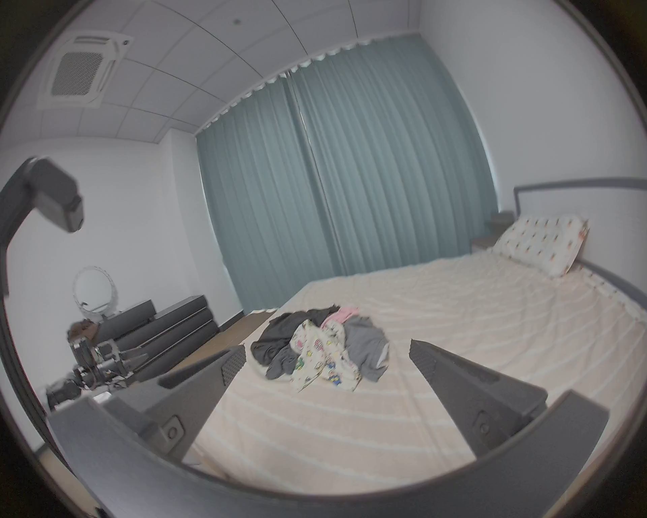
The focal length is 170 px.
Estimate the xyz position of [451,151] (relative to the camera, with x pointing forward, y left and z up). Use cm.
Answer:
(123.2, -119.8, 100.6)

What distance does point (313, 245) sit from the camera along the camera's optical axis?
1.863 metres

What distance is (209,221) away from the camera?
2178 millimetres

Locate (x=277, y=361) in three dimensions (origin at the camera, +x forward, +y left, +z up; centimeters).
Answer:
(58.6, 16.8, -37.9)

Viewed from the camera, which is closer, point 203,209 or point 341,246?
point 341,246

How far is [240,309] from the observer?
2.420 meters

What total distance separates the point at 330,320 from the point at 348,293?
1.364 ft

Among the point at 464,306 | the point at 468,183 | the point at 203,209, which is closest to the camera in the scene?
the point at 464,306

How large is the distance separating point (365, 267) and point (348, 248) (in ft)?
0.869

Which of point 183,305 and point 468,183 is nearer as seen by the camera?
point 468,183

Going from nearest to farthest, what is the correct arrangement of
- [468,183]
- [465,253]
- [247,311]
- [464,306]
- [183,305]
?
[464,306] → [468,183] → [465,253] → [183,305] → [247,311]

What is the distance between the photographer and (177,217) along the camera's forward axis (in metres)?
1.798

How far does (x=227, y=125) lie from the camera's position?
1.807 m

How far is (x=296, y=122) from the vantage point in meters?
1.568

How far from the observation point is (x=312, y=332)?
26.00 inches

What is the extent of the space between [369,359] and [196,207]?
2.604 meters

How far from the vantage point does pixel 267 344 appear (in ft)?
2.238

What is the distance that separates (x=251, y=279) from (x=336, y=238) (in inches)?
51.51

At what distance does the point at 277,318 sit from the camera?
2.671 feet

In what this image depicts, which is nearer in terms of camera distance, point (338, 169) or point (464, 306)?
point (464, 306)

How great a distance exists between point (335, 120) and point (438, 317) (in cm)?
187.6

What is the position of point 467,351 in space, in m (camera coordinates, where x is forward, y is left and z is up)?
(0.396, -0.441, -0.281)

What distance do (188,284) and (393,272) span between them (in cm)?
248.4
